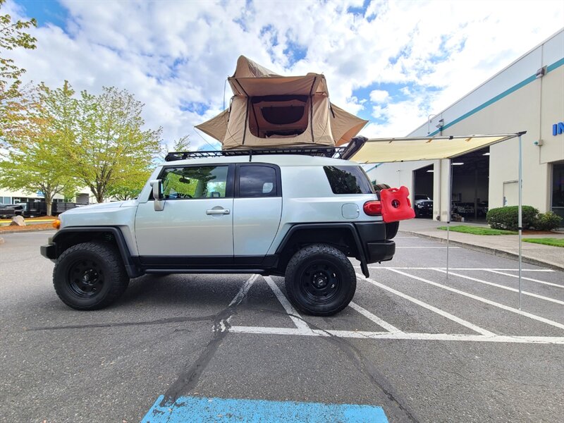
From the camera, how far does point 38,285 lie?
15.7 feet

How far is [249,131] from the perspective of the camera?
513 centimetres

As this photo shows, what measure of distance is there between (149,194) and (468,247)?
980cm

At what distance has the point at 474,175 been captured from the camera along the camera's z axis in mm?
31469

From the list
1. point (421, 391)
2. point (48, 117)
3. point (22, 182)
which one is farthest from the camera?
point (22, 182)

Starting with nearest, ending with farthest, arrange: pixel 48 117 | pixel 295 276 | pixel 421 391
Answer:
pixel 421 391
pixel 295 276
pixel 48 117

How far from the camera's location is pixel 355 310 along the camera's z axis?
3705 millimetres

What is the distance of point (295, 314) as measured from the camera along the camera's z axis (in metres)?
3.53

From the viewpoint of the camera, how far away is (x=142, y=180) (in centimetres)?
1845

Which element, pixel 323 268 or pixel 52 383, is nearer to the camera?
pixel 52 383

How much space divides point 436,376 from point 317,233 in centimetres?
189

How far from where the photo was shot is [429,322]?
336cm

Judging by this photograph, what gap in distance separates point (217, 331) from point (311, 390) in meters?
1.32

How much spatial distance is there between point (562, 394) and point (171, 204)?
4131mm

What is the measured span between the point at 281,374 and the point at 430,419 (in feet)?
3.60

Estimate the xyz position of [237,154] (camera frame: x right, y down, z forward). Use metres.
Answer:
(-0.64, -0.83, 3.98)

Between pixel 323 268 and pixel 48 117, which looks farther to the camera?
pixel 48 117

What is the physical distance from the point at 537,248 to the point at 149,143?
19539 millimetres

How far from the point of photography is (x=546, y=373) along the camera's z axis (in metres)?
2.34

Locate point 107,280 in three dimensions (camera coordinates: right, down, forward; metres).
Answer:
(-2.27, 0.90, 3.56)

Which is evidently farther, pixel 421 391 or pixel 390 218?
pixel 390 218

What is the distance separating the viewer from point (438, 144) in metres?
5.41

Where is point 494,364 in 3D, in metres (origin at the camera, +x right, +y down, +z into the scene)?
(1.92, 1.38, 2.47)
